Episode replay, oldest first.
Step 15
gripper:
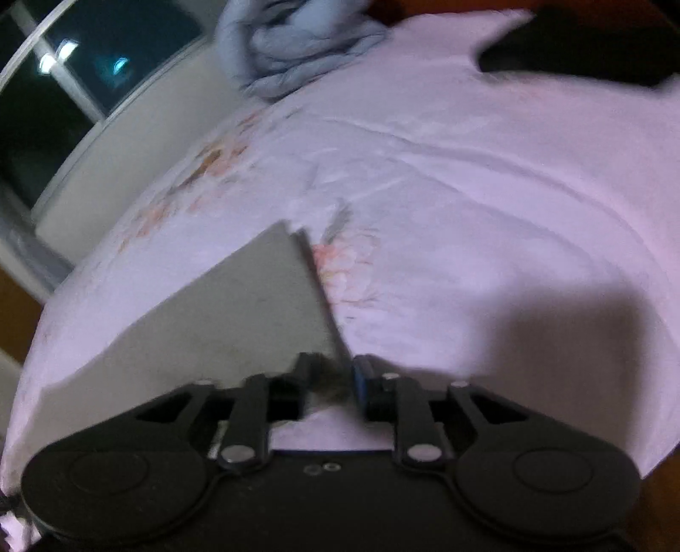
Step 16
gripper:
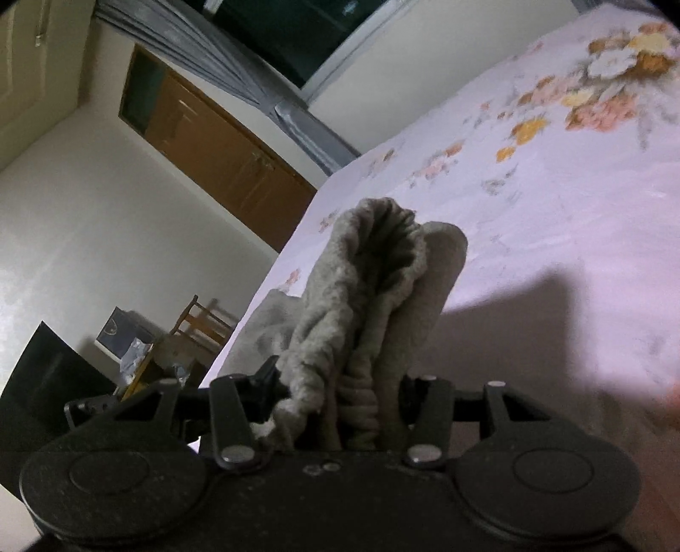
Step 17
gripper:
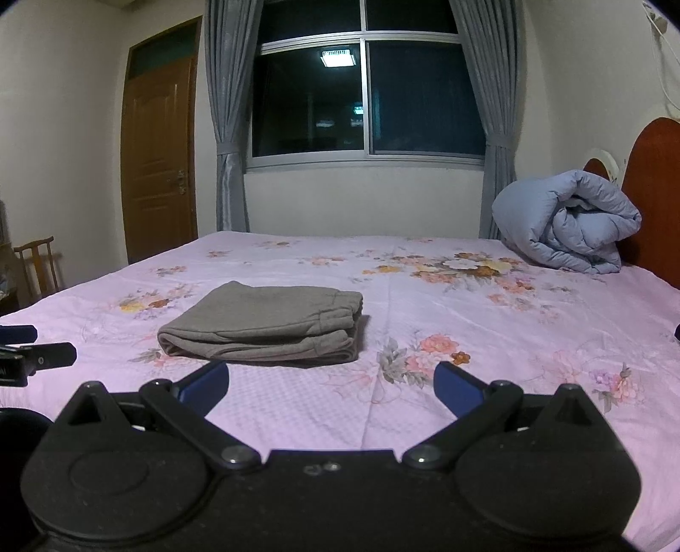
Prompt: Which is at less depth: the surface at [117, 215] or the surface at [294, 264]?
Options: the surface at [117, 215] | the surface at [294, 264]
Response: the surface at [294, 264]

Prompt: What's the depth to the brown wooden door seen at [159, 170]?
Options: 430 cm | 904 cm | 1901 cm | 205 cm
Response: 205 cm

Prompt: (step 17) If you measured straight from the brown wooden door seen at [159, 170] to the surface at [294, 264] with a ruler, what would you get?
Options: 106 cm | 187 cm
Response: 187 cm

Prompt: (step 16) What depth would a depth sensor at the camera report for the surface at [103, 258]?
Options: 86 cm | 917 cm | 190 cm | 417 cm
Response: 190 cm

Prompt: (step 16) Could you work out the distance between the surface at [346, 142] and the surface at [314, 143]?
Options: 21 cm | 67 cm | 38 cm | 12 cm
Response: 21 cm

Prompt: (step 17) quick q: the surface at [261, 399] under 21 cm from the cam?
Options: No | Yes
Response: No

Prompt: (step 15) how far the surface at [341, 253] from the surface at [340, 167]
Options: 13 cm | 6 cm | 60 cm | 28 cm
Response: 13 cm

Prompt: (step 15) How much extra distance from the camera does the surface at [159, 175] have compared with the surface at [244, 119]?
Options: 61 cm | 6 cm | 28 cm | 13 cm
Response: 61 cm

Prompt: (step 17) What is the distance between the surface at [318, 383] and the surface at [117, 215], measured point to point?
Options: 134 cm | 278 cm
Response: 278 cm

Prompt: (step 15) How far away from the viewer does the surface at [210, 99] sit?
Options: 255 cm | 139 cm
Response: 139 cm

